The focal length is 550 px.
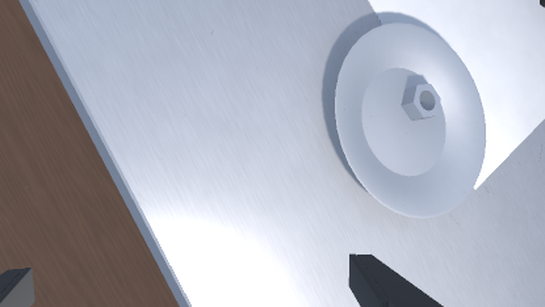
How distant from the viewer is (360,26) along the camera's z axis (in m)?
0.545

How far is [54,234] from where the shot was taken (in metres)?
1.226

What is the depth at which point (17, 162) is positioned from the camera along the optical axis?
3.958 feet

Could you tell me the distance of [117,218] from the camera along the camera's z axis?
1302 millimetres

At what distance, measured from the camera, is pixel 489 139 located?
0.612 metres

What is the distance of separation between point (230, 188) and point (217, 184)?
12mm

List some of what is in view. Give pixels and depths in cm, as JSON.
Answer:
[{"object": "plate", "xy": [401, 144], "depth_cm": 54.3}, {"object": "nut", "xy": [427, 101], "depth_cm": 55.9}]

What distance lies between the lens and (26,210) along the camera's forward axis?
1.203 metres

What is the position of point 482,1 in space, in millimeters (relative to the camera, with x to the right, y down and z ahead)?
(236, -171, 639)

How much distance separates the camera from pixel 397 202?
0.515 metres

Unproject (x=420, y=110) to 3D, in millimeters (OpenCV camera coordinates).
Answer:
(141, -41, 539)

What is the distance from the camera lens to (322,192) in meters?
0.497
